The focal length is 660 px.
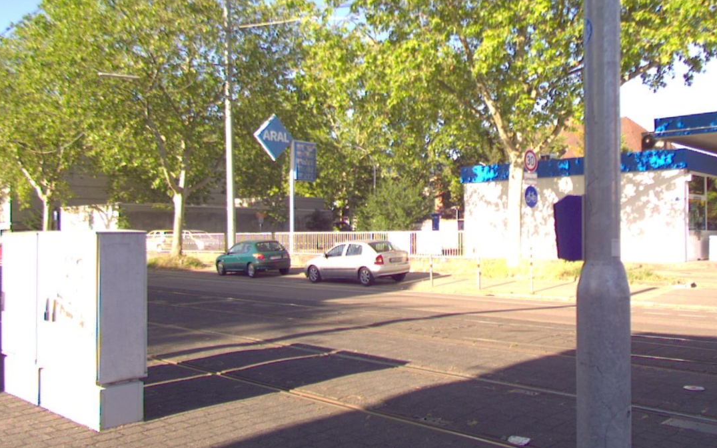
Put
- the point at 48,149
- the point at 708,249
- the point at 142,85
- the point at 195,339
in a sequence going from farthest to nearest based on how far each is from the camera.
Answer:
the point at 48,149 > the point at 142,85 > the point at 708,249 > the point at 195,339

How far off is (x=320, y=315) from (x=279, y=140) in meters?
20.7

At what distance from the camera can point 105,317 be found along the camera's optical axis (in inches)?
191

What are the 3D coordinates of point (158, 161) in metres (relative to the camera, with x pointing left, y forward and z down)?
(10.78, 37.56, -3.30)

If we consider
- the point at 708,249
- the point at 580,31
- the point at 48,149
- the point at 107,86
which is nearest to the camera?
the point at 580,31

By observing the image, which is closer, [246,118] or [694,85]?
[694,85]

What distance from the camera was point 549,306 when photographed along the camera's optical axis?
1415 centimetres

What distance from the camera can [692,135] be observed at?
2148cm

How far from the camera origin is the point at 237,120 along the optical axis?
34394 mm

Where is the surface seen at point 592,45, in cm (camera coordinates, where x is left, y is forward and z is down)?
(-66, 181, -49)

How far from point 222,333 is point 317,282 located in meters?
13.4

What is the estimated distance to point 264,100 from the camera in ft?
115

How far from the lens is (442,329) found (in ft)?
31.1

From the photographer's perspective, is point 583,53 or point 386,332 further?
point 386,332

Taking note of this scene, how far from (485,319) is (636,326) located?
2.37 meters

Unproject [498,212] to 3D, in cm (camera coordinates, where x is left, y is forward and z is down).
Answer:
(-589, 2738, -46)

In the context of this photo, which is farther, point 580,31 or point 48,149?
point 48,149

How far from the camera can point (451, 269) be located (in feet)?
78.9

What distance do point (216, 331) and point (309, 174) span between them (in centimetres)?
2302

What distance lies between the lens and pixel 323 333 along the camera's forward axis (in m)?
9.47

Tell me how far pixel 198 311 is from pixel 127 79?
21688 mm

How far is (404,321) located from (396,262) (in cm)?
1075

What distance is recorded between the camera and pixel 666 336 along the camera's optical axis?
28.0 feet
